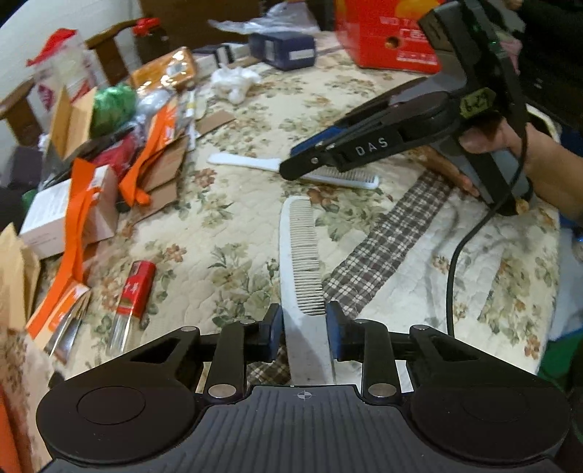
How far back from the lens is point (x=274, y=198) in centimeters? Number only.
23
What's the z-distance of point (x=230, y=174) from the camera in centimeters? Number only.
25
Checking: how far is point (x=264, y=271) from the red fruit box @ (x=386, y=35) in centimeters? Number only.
41
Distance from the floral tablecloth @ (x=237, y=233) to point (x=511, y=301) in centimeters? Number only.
22
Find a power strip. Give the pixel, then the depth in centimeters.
no power strip visible
